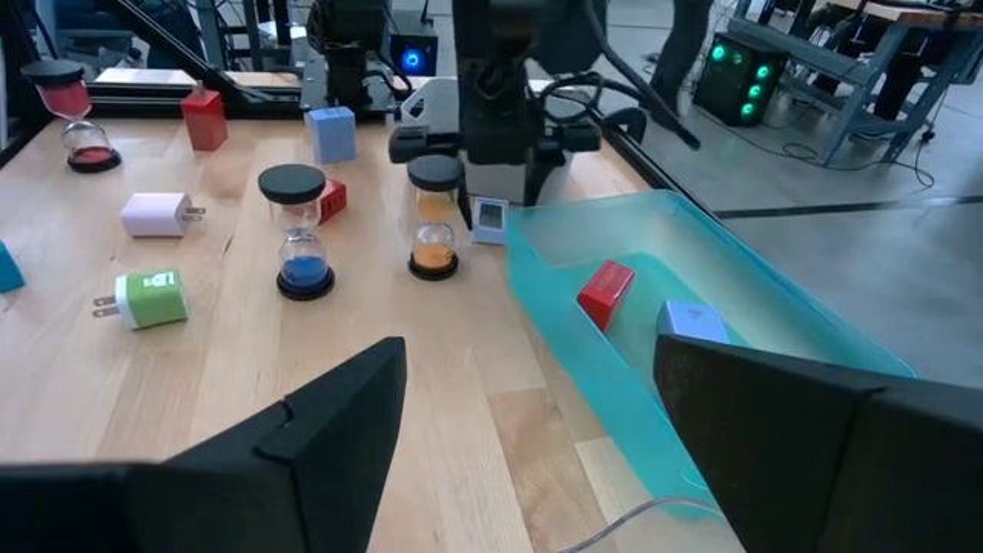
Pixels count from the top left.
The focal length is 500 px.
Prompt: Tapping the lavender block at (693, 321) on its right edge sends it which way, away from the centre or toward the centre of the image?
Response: Toward the centre

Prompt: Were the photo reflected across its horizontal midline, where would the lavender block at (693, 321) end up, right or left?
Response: Right

